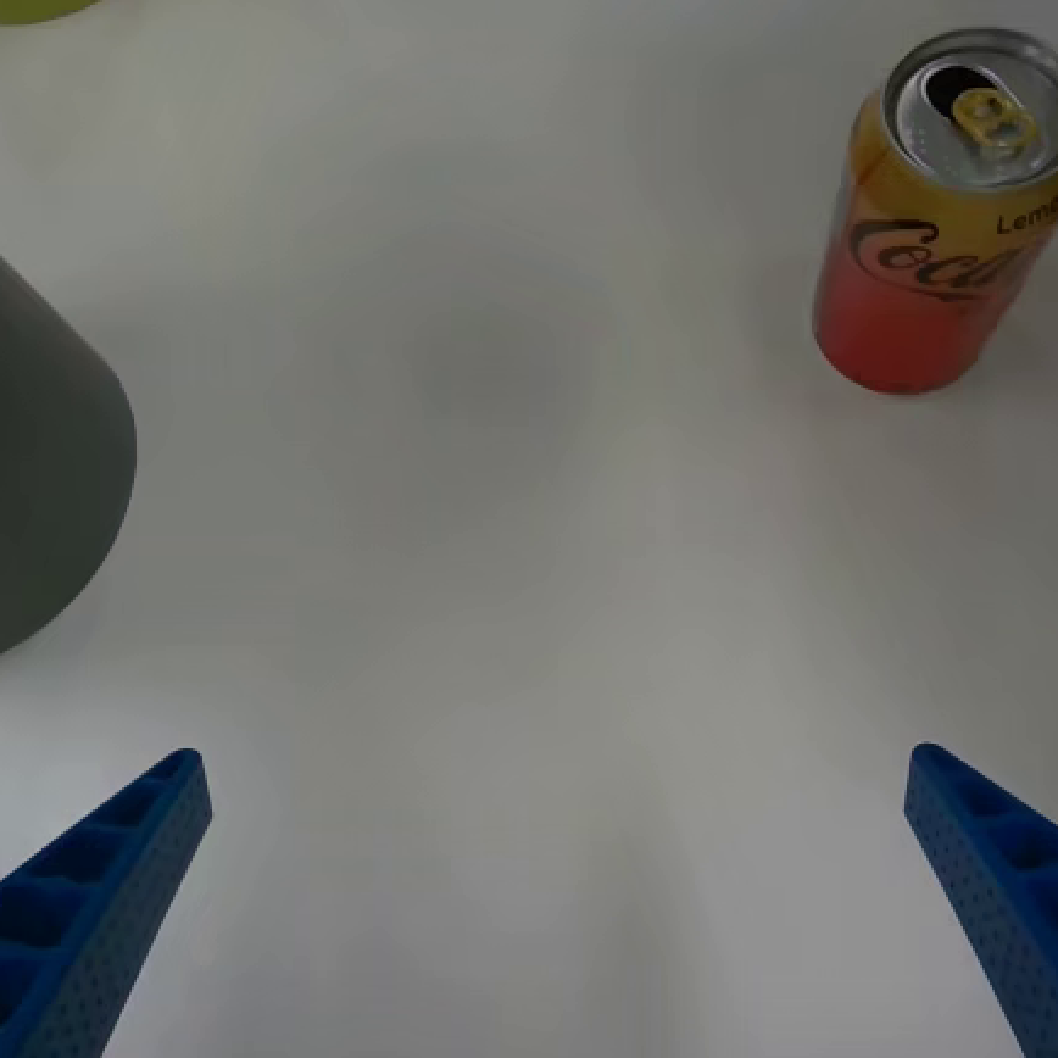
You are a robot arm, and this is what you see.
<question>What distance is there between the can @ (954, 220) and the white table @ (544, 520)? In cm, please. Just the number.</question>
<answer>17.7</answer>
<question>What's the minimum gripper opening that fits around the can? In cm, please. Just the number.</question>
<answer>6.4</answer>
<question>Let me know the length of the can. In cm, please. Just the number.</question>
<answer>12.8</answer>
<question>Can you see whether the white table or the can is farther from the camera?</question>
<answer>white table</answer>
